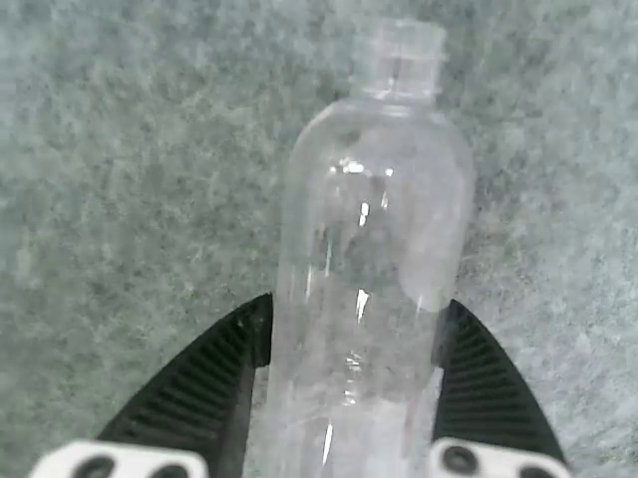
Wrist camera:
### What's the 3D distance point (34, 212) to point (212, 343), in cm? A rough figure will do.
It comes to 6 cm.

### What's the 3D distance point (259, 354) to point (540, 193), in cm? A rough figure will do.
It comes to 10 cm.

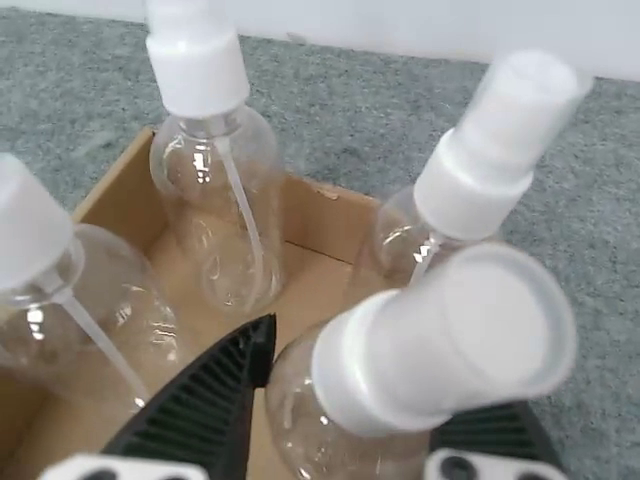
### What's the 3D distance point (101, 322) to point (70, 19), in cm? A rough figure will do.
It comes to 30 cm.

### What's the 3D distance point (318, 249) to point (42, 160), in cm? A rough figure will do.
It comes to 16 cm.

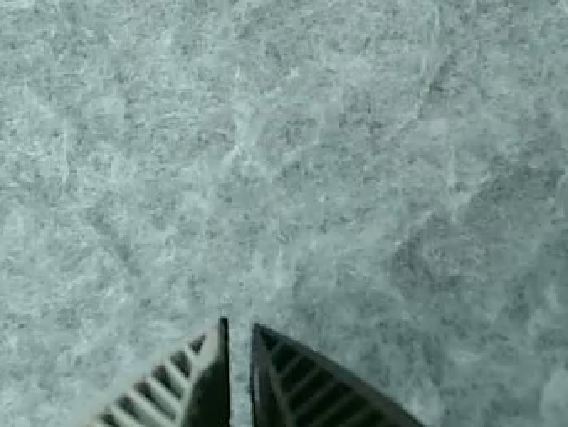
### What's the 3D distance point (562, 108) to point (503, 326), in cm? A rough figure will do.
It comes to 5 cm.

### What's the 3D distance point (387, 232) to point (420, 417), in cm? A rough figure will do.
It comes to 4 cm.

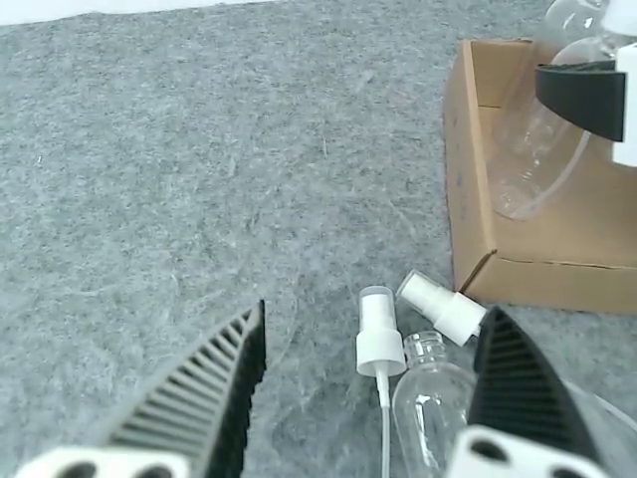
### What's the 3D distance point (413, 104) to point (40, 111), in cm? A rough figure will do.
It comes to 27 cm.

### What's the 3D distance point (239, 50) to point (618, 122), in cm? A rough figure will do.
It comes to 28 cm.

